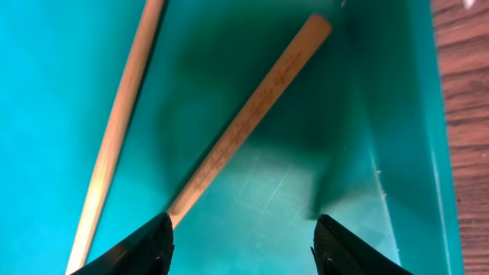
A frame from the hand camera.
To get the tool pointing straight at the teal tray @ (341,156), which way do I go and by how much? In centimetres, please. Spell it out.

Four centimetres right, three centimetres up.

